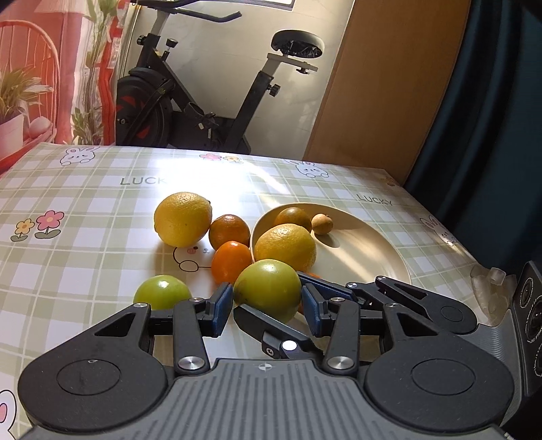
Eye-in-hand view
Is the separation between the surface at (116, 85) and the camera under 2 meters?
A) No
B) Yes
B
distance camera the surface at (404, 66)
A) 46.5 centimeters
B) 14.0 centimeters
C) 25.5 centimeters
A
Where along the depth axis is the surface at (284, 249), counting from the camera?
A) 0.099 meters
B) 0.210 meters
B
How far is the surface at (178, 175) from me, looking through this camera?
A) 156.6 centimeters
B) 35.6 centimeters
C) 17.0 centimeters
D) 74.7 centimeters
B
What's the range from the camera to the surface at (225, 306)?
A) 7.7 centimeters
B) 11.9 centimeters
B
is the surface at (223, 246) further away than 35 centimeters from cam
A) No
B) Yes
A
